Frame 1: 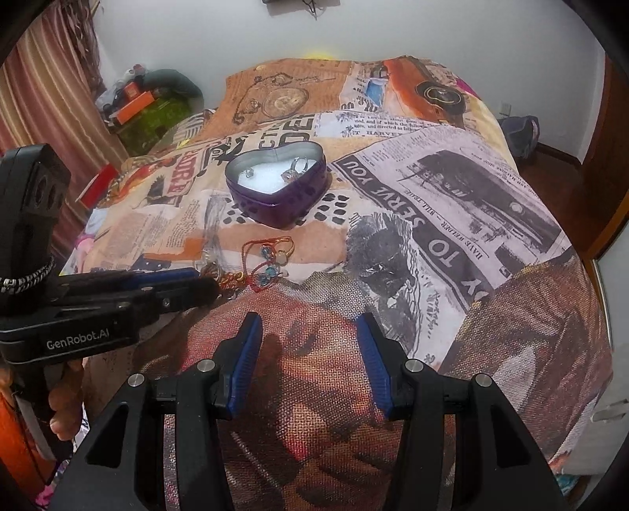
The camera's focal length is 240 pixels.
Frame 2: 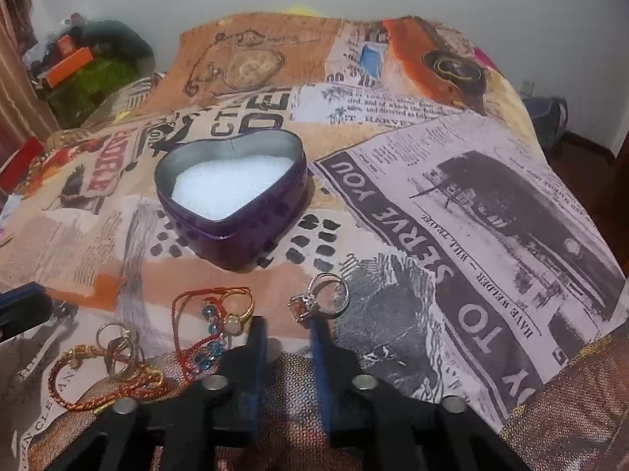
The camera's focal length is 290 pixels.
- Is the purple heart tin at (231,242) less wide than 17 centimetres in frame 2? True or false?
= True.
